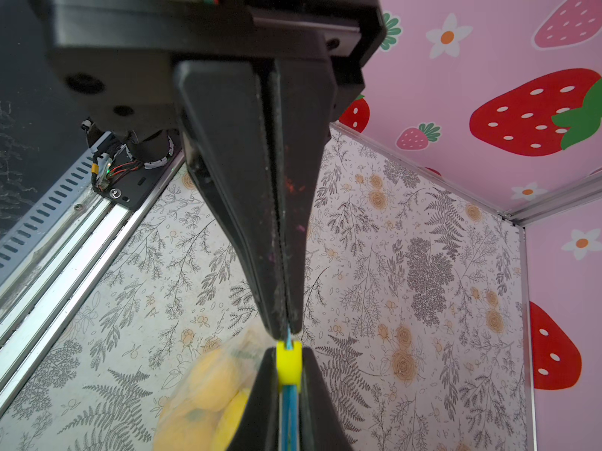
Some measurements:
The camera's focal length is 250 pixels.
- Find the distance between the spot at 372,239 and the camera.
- 49.0 cm
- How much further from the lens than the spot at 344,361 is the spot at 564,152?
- 11.2 cm
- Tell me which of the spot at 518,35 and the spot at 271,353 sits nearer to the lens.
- the spot at 271,353
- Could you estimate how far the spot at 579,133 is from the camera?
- 47.5 cm
